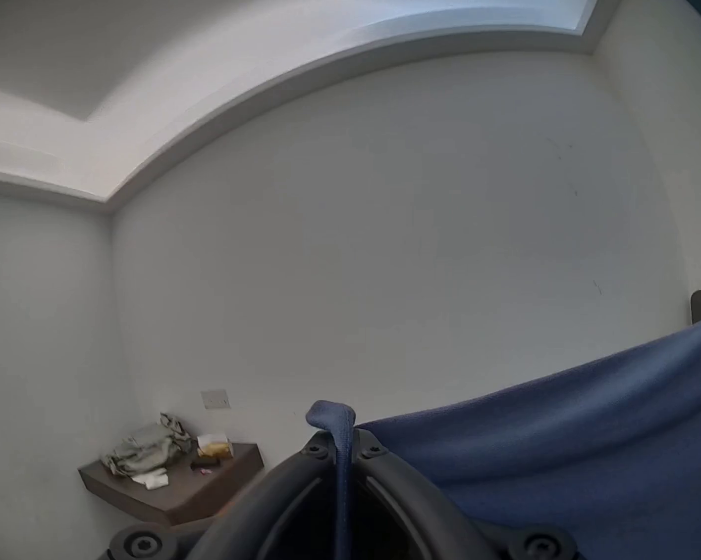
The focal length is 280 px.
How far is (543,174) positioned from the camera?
94.0 cm

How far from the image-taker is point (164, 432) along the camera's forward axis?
1.117 meters

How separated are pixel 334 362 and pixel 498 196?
93.6cm

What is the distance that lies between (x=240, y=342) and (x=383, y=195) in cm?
90.4

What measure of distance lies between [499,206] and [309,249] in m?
0.781

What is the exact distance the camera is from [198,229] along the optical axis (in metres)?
1.317

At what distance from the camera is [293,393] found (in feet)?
3.726

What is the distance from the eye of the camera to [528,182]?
95.5cm

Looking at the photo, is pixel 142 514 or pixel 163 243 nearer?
pixel 142 514

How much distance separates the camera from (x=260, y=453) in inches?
45.59

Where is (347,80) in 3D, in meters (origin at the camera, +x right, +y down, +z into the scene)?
(-0.008, -0.996, 1.183)

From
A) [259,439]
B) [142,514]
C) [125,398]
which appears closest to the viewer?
[142,514]

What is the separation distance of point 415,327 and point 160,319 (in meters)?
1.370

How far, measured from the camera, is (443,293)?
1017 mm

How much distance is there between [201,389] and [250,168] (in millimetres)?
1151

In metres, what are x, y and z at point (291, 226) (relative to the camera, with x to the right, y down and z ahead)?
(-0.251, -0.232, 1.185)

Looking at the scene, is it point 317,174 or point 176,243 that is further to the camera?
point 176,243

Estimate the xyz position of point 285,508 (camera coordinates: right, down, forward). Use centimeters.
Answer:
(-1.7, 6.0, 5.7)

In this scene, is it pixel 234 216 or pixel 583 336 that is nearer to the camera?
pixel 583 336

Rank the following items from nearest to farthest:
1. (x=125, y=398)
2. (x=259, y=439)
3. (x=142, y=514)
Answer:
(x=142, y=514), (x=259, y=439), (x=125, y=398)

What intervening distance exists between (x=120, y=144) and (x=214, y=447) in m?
1.962

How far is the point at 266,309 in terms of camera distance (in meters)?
1.188

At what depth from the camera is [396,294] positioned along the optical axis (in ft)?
3.480
